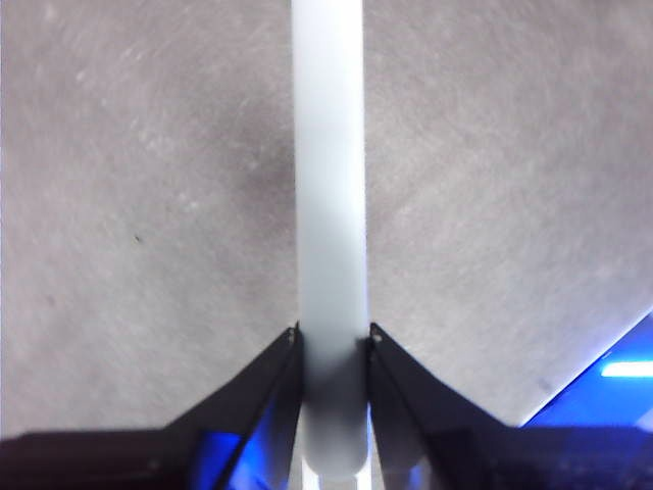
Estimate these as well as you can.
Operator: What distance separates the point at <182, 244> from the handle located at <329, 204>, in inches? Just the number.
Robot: 9
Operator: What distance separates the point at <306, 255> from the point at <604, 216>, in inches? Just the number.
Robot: 10
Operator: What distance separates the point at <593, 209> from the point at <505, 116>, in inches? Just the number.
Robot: 3
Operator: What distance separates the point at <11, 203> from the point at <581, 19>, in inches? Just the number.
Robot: 17
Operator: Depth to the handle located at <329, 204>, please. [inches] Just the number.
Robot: 4
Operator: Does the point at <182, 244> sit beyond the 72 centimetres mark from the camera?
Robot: no
